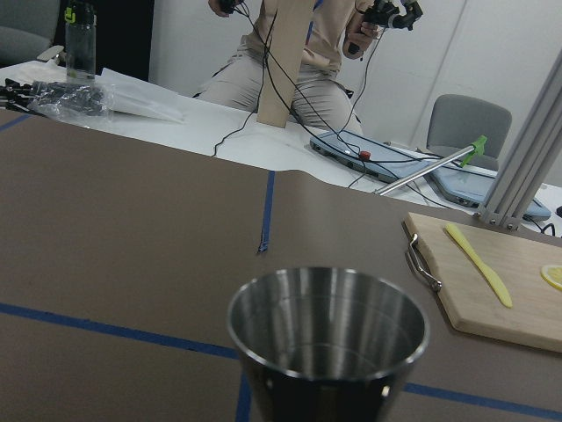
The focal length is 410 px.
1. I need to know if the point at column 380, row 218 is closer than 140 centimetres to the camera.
yes
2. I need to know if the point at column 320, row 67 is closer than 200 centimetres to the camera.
yes
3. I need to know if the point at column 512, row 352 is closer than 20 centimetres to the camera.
no
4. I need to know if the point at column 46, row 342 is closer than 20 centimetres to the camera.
no
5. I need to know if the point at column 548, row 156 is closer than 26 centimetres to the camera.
no
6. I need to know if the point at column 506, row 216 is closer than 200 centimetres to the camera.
yes
